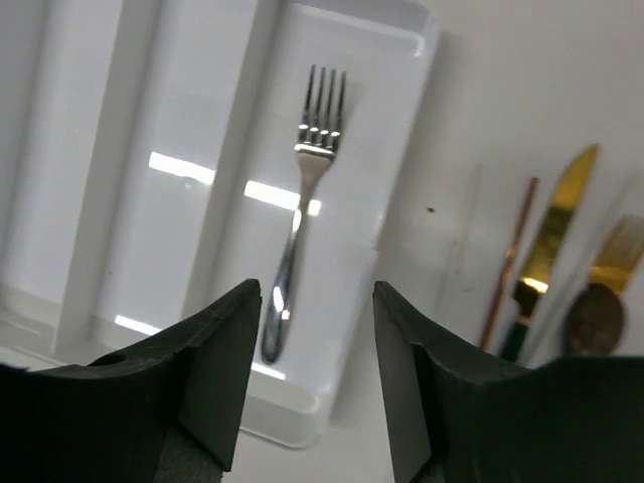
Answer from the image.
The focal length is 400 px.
- depth at the spot at (x=94, y=346): 10.9 in
- nearer of the spot at (x=234, y=315) and the spot at (x=202, y=50): The spot at (x=234, y=315)
- camera range to the spot at (x=151, y=95): 10.4 in
- depth reading for the spot at (x=352, y=145): 9.9 in
- camera depth of the spot at (x=159, y=45): 10.2 in
- the spot at (x=495, y=72) camera depth: 9.4 in
- 3D dist the spot at (x=202, y=50) to the spot at (x=352, y=145): 4.6 in
- distance the spot at (x=94, y=346) to the spot at (x=234, y=315): 8.9 in
